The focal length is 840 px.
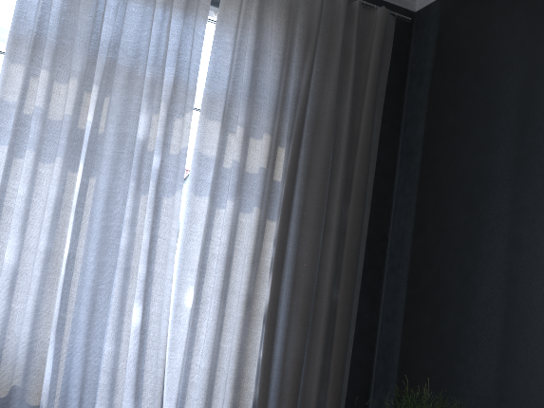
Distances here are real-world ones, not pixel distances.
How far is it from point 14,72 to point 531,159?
2153 mm

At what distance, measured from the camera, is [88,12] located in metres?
3.61

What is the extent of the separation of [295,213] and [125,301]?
948 mm

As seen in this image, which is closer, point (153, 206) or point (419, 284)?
point (153, 206)

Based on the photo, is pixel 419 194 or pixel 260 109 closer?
pixel 260 109

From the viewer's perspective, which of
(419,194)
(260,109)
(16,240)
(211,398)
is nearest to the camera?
(16,240)

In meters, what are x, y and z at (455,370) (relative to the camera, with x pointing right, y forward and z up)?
(0.78, 3.68, -0.72)

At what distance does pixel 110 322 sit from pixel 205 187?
2.43 ft

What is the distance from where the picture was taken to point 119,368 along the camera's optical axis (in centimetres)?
334

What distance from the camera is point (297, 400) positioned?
3735 millimetres

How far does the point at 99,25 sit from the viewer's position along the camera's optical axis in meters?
3.57

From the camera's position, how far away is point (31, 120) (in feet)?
11.2

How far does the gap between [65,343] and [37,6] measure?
1.42 meters

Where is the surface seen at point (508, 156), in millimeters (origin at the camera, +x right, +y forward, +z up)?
(1000, 3718, 201)

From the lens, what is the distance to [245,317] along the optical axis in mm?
3720

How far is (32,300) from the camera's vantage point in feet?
10.8

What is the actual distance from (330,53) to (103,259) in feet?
5.06

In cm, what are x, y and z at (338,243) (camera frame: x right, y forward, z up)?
(30, 395, -18)

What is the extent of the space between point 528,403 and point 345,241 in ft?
3.68

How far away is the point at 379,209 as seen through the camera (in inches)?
172

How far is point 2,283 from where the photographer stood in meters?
3.26

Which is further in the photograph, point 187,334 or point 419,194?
point 419,194

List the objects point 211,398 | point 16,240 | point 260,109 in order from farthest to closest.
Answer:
1. point 260,109
2. point 211,398
3. point 16,240
